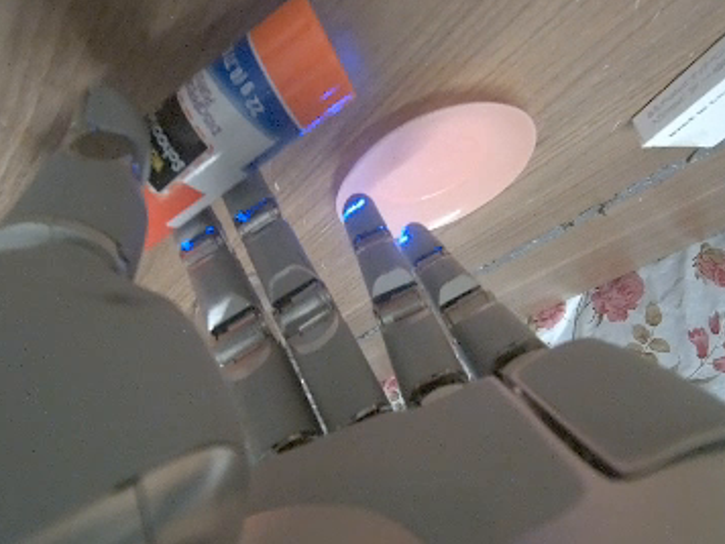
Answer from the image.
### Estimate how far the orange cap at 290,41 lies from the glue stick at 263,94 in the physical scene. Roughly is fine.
Approx. 13mm

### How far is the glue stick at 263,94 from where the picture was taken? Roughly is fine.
Approx. 111mm

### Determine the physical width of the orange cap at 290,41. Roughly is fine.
Approx. 17mm

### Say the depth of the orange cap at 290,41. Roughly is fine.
Approx. 108mm

